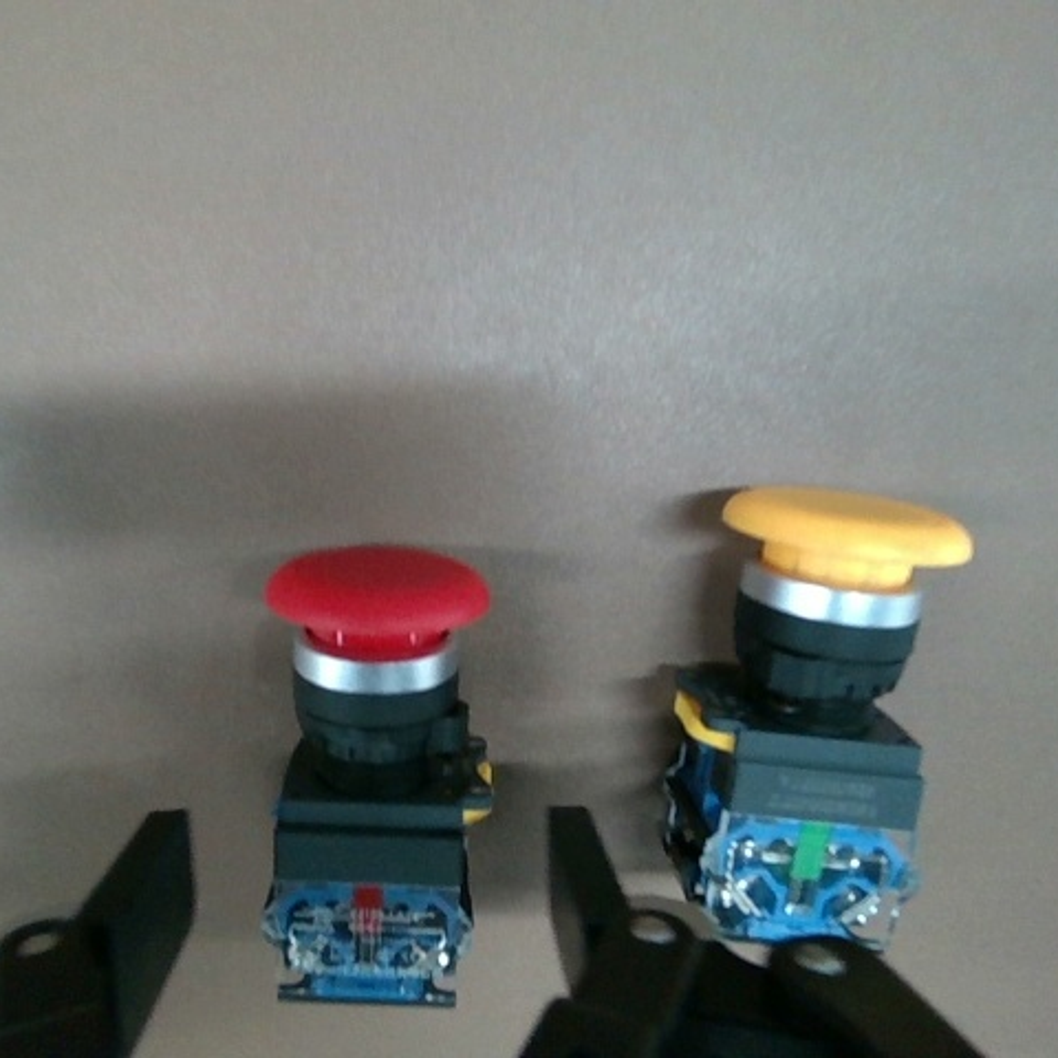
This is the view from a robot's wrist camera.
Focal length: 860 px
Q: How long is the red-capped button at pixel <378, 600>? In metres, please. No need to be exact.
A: 0.04 metres
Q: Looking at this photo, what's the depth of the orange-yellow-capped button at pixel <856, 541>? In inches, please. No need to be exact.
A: 5 inches
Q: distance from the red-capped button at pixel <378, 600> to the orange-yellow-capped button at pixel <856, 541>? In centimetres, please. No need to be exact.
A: 8 centimetres
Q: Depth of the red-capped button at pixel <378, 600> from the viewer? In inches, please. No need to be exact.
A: 6 inches
